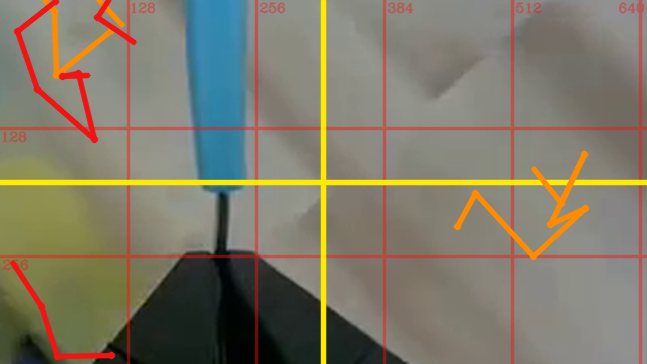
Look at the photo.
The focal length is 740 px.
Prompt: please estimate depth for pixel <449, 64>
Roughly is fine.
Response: 24 centimeters

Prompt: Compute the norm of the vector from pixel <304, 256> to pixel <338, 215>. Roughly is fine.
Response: 2 centimeters

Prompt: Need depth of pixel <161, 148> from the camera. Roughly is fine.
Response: 27 centimeters

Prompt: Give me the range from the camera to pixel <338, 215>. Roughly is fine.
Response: 26 centimeters

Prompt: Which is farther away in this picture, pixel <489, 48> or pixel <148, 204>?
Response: Pixel <148, 204>

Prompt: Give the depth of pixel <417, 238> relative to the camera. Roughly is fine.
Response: 26 centimeters

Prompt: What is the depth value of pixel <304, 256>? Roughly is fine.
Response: 27 centimeters

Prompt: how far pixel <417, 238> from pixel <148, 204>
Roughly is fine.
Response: 10 centimeters

